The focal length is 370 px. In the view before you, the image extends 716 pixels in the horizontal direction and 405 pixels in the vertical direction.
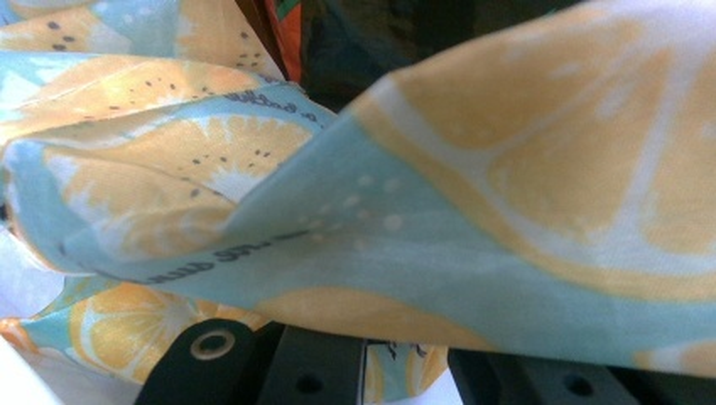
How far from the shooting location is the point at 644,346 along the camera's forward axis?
0.188 feet

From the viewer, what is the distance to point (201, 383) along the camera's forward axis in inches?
2.15

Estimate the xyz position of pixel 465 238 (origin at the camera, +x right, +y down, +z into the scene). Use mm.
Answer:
(18, 6, 61)

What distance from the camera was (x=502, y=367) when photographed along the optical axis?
0.206 ft

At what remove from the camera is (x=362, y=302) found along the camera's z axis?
0.216 ft

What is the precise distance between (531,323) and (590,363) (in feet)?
0.039

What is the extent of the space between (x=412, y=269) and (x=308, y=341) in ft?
0.075

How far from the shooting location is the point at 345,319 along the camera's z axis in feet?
0.219

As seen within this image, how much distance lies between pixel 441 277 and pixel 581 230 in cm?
2.3

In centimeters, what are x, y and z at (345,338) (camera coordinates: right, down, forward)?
(-0.2, 2.5, 6.7)

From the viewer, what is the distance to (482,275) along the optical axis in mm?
61

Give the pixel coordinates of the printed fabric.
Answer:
(439, 211)

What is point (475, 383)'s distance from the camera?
0.069m

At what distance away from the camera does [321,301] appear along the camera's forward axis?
0.220 feet
